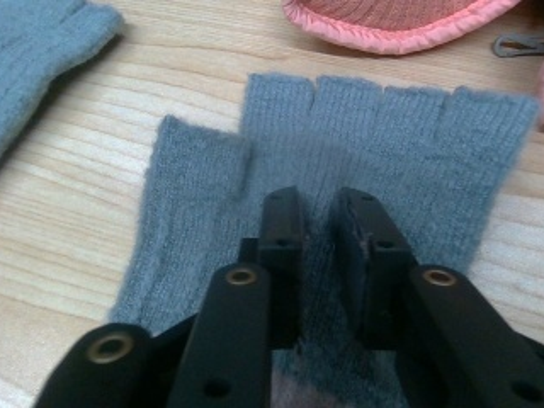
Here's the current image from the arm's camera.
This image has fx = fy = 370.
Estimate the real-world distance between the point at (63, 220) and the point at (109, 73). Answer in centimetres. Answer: 6.7 cm
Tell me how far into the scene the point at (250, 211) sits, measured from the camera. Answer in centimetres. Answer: 10.1 cm
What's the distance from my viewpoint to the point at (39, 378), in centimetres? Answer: 10.9 cm
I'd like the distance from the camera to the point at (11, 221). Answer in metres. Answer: 0.132 m
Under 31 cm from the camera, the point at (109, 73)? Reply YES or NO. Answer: YES
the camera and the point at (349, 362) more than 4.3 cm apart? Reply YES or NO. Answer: YES
